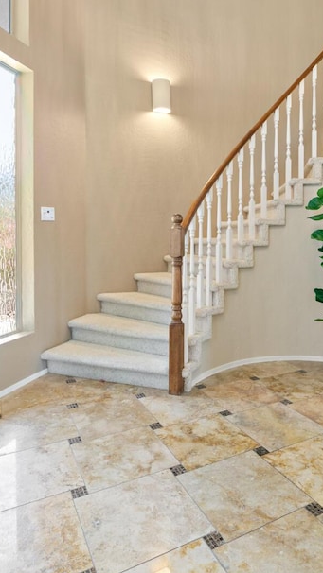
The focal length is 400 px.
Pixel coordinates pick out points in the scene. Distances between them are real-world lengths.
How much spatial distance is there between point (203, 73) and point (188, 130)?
717 mm

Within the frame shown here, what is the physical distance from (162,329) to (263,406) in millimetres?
1017

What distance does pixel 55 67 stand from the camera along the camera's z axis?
3348 mm

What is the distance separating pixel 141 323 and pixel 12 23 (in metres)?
2.64

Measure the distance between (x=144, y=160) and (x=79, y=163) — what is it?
0.75m

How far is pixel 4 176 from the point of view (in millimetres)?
3085

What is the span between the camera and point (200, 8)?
4233mm

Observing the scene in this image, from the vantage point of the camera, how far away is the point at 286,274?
358 centimetres

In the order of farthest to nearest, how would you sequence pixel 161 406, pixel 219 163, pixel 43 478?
pixel 219 163, pixel 161 406, pixel 43 478

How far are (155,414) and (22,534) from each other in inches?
43.3

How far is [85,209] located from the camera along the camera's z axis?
3.95 meters

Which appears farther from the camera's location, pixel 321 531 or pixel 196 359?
pixel 196 359

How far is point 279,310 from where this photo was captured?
143 inches

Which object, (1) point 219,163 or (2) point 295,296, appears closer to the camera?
(2) point 295,296

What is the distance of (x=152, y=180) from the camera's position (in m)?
4.28

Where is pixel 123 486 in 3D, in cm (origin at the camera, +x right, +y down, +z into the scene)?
(-17, 93, 205)

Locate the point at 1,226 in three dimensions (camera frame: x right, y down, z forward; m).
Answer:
(-1.19, -0.48, 3.10)

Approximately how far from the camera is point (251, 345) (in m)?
3.61

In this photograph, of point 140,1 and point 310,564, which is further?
point 140,1

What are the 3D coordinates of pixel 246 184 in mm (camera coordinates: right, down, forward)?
(932, -1123, 4151)

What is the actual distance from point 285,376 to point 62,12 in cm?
371

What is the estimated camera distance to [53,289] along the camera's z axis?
141 inches

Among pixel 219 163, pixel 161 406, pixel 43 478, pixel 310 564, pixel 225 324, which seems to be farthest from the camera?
pixel 219 163
